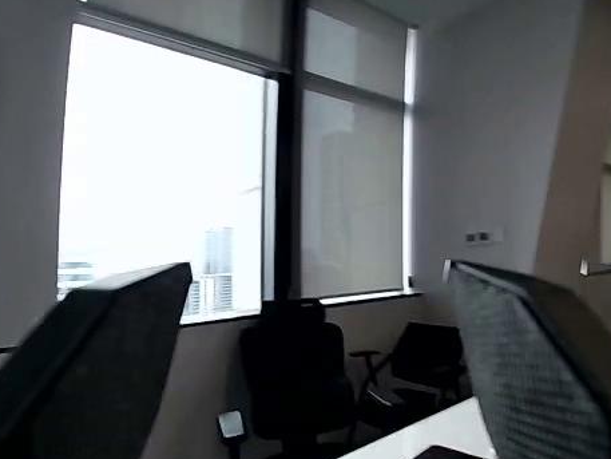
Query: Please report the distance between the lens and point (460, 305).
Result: 90 mm
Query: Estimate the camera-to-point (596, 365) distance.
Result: 56 mm
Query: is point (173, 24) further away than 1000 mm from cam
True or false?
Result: true
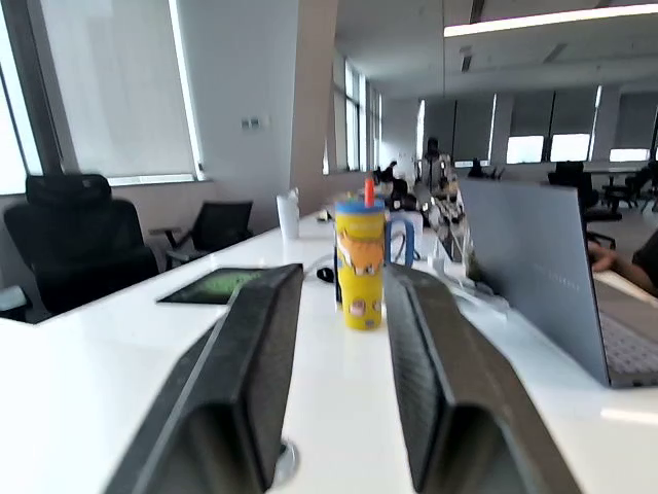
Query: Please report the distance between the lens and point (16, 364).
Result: 460 mm
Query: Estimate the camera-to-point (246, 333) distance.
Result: 61 mm
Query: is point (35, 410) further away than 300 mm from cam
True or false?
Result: true
